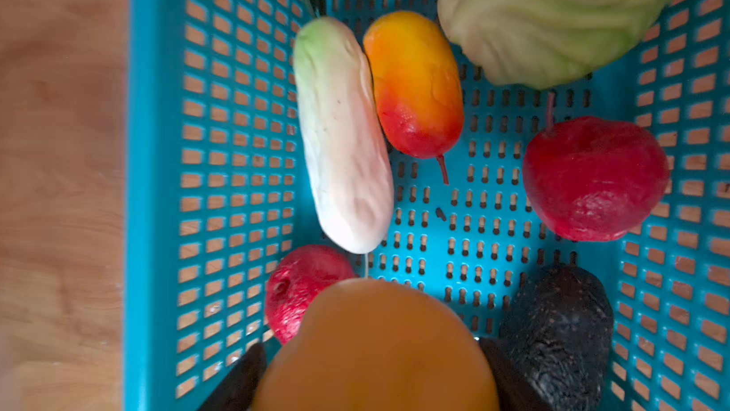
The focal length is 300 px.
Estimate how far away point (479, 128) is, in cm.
19.4
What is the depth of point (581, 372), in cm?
14.3
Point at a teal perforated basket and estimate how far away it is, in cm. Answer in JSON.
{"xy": [704, 278], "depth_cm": 12.5}
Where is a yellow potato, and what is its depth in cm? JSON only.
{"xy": [378, 385], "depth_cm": 6.3}
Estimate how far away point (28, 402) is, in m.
0.30
